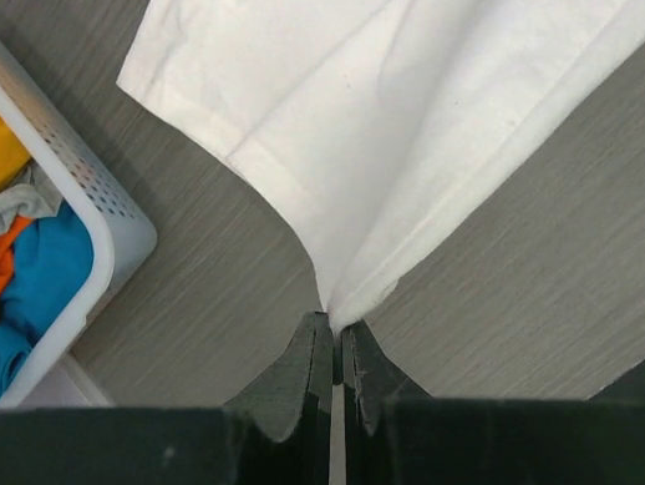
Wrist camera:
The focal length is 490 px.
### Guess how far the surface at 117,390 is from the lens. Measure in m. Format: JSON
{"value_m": 0.447}

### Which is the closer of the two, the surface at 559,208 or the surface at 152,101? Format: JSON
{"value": "surface at 559,208"}

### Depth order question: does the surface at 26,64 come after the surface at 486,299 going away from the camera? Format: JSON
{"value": true}

